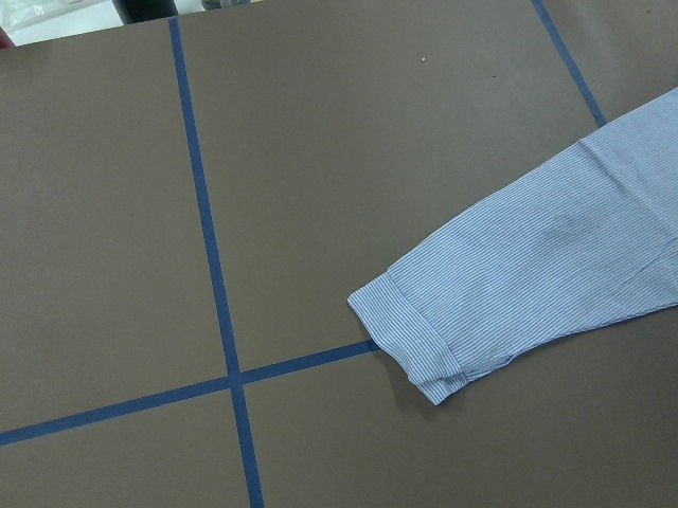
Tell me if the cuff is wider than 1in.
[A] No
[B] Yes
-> B
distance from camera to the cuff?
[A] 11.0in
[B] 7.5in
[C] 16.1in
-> C
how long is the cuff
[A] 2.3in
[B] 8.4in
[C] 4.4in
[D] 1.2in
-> C
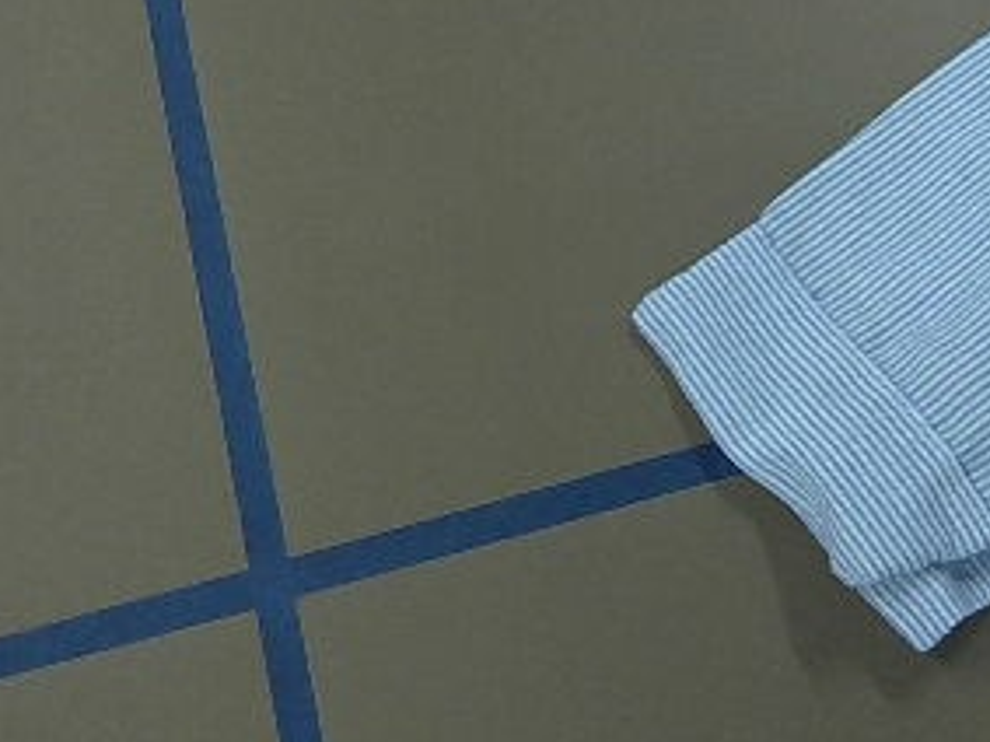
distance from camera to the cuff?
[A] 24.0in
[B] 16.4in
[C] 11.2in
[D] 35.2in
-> B
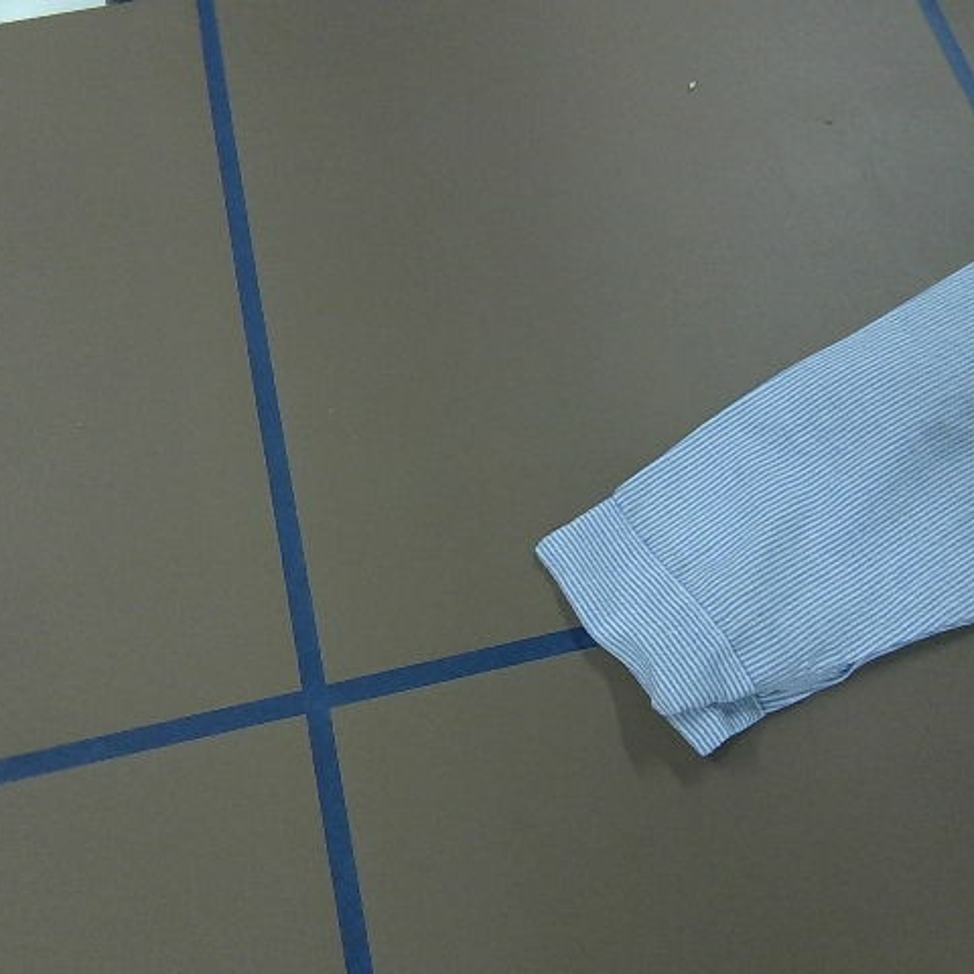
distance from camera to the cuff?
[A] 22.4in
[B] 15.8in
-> B
